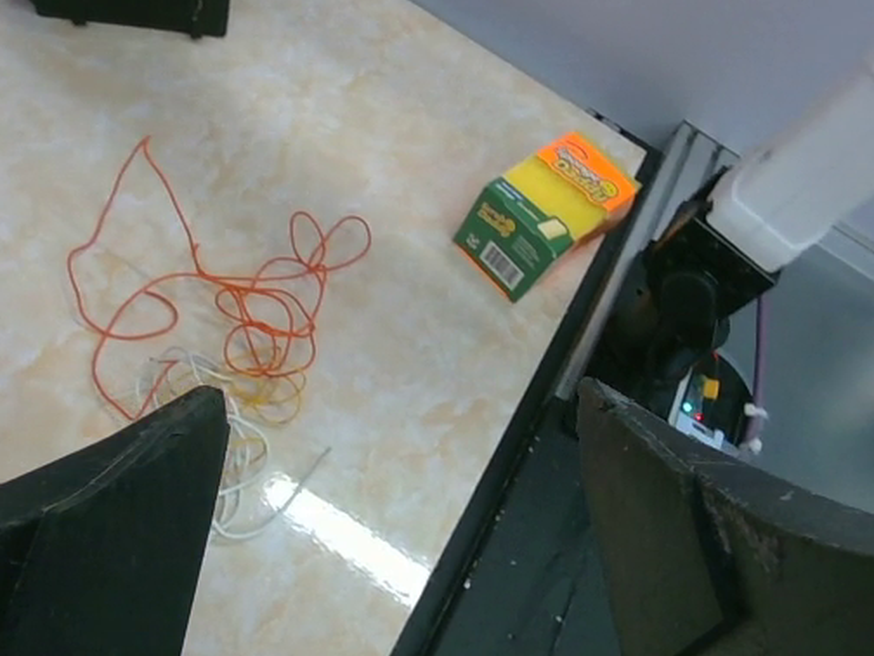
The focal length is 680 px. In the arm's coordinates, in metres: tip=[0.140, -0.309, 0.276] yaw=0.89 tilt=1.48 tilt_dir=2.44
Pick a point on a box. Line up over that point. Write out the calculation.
Box: pixel (564, 195)
Going straight down, the gripper lands at: (265, 620)
Error right in the picture ≈ 0.176 m
Error up in the picture ≈ 0.284 m
Picture right, in the arm's axes = (cos(yaw), sin(yaw)) = (cos(0.89), sin(0.89)) = (0.629, 0.777)
Picture up, in the arm's axes = (-sin(yaw), cos(yaw)) = (-0.777, 0.629)
Move = error right * picture right + error up * picture up = 0.176 * (0.629, 0.777) + 0.284 * (-0.777, 0.629) = (-0.110, 0.315) m
Goal = tip + move = (0.140, -0.309) + (-0.110, 0.315) = (0.030, 0.006) m
Distance to move = sqrt((-0.110)^2 + 0.315^2) = 0.334 m
Lined up before the move (within 0.02 m)? 0.334 >= 0.02, so no
